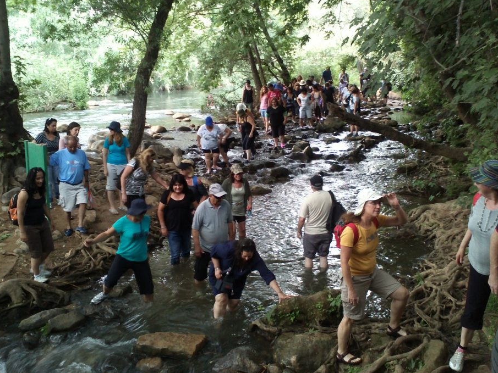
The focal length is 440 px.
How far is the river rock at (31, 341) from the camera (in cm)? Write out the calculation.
Endpoints: (22, 340), (40, 340)
Real size: about 23.8 cm
Size in pixels = 40 - 22 = 18 px
Depth = focal length * real size / size in pixels = 440 * 23.8 / 18 = 581.8 cm
